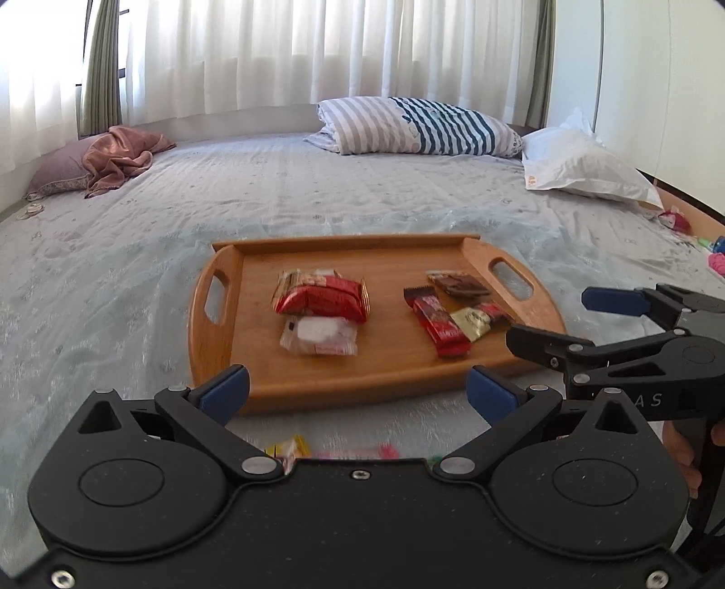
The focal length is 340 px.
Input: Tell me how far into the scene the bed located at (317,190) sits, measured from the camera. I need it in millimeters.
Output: 708 millimeters
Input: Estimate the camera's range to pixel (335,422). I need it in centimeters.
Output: 23.0 centimeters
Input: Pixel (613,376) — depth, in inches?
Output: 3.9 inches
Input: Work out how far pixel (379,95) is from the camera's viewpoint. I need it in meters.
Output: 1.466 meters
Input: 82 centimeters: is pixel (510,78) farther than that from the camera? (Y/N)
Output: Y
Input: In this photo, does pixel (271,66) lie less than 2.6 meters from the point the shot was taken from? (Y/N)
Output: Y
